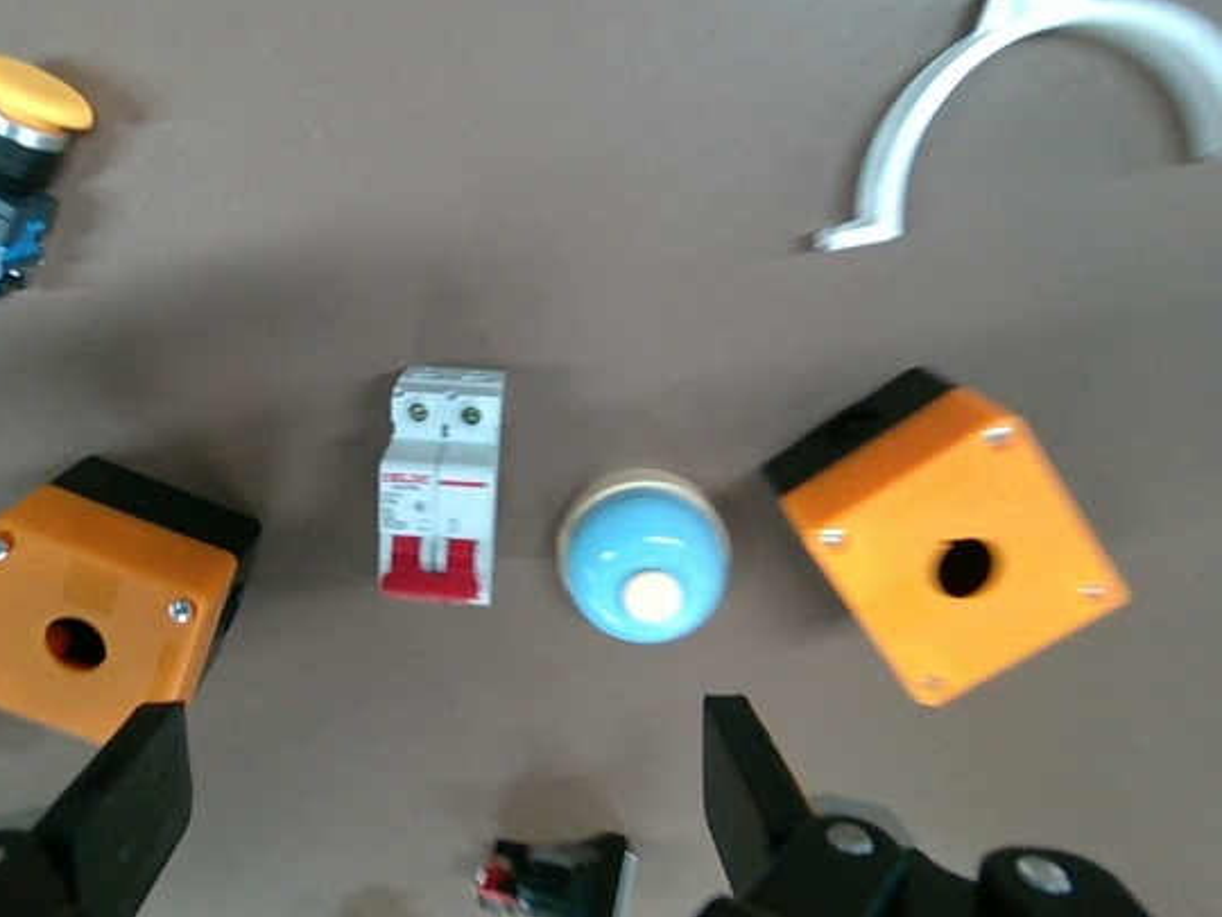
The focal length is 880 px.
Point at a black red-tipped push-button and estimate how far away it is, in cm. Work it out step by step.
Position in the image: (560, 881)
Edges: (476, 884), (630, 884)
Span in the image = 630 − 476 = 154 px
Physical span ≈ 6.5 cm
Distance = focal length × physical span ÷ span in the image = 880 × 6.5 ÷ 154 = 37.1 cm
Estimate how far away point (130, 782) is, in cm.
12.5
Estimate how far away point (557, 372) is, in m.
0.328
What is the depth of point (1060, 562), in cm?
27.3
